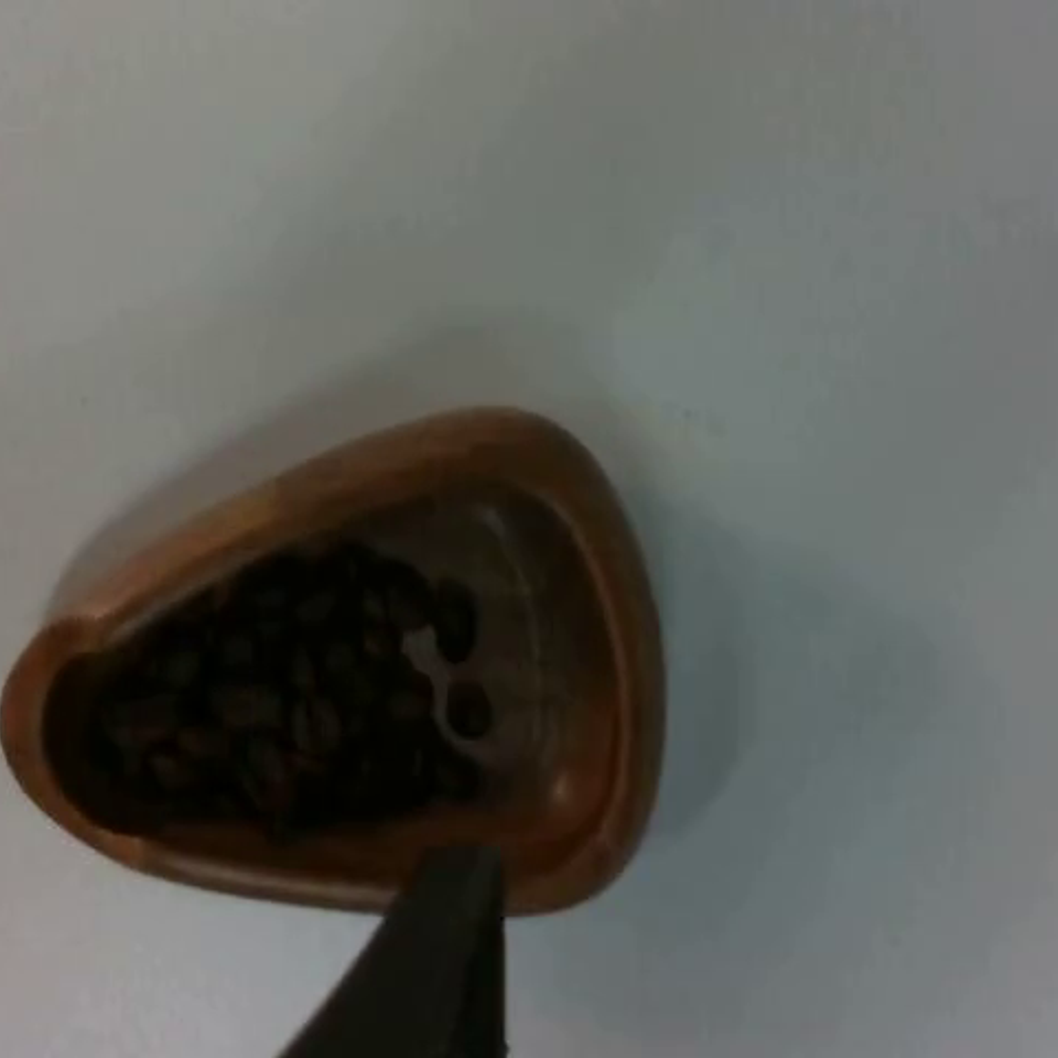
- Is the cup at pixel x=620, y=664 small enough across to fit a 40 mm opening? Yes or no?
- no
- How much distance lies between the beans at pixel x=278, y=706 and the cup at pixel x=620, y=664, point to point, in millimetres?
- 52 mm
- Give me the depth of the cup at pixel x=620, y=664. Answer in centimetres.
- 20.2 cm
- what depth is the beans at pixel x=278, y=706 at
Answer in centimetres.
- 20.3 cm
